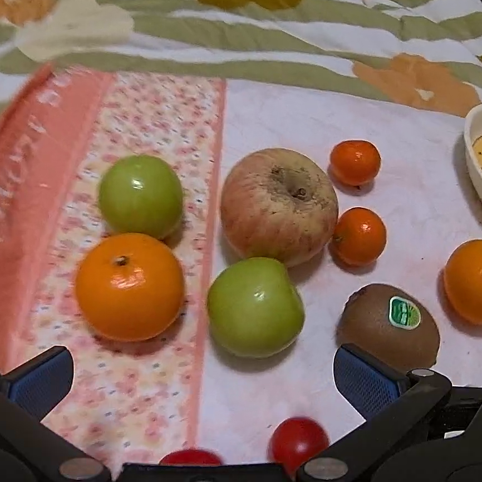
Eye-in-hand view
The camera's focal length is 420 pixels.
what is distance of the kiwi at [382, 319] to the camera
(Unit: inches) It's about 8.2 in away.
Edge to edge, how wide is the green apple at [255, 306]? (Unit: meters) 0.050 m wide.
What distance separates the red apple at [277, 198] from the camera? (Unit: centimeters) I'd say 21.8 cm.
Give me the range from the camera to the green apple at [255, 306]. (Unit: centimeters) Around 20.4 cm.
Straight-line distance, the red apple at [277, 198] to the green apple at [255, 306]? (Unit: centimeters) Looks like 5.9 cm.
